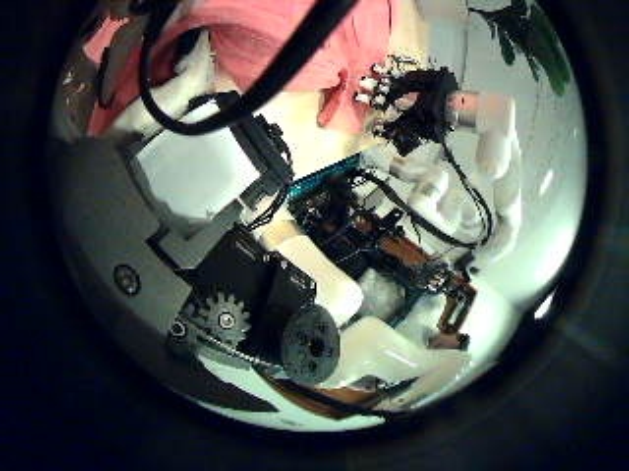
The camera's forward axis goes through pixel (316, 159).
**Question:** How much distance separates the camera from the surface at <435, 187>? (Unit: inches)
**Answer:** About 14.1 inches

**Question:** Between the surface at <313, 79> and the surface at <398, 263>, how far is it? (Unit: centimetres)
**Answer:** About 83.0 centimetres

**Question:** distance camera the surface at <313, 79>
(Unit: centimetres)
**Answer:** About 24.3 centimetres

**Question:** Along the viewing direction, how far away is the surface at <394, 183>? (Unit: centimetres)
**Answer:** About 142.3 centimetres

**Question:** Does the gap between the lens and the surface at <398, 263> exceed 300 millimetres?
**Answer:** Yep

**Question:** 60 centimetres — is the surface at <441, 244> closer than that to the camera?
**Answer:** Nope

